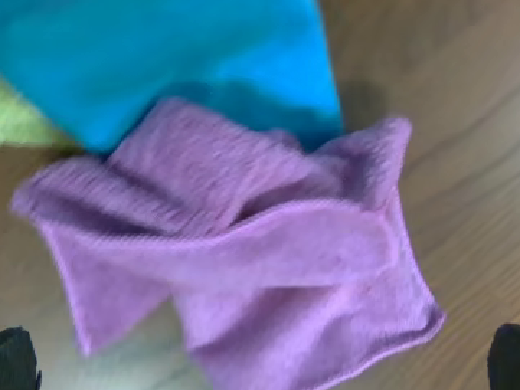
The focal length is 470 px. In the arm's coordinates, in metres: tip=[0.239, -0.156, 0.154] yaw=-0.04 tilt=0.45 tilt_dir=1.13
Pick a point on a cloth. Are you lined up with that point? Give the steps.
Cloth: pixel (228, 223)
Spot straight below the gripper: (209, 271)
Error right in the picture ≈ 0.007 m
Error up in the picture ≈ 0.020 m
Picture right, in the arm's axes = (cos(yaw), sin(yaw)) = (cos(-0.04), sin(-0.04)) = (0.999, -0.040)
Picture up, in the arm's axes = (-sin(yaw), cos(yaw)) = (0.040, 0.999)
Move = error right × picture right + error up × picture up = 0.007 × (0.999, -0.040) + 0.020 × (0.040, 0.999) = (0.008, 0.020) m
New position = tip + move = (0.239, -0.156) + (0.008, 0.020) = (0.247, -0.136) m
Distance to move = √(0.008² + 0.020²) = 0.022 m
Lined up (within 0.02 m)? 0.022 ≥ 0.02, so no
